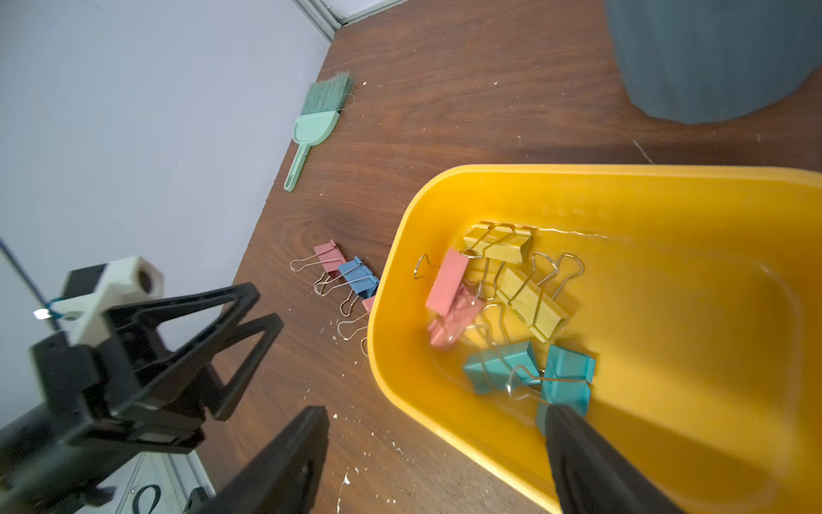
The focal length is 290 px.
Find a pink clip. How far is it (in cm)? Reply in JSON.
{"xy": [455, 263], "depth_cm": 24.9}
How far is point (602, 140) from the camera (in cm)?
23.6
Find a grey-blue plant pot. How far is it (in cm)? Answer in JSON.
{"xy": [712, 59], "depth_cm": 14.5}
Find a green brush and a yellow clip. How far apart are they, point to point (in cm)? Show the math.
Green brush: pixel (326, 97), depth: about 51.5 cm
Yellow clip: pixel (498, 241), depth: about 23.8 cm
Gap across the image: about 34.9 cm
Depth gap = 51.5 - 23.8 = 27.7 cm
Distance = sqrt(gap across the image^2 + depth gap^2) = sqrt(34.9^2 + 27.7^2) = 44.6 cm
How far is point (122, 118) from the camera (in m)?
0.401
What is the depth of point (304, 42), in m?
0.553
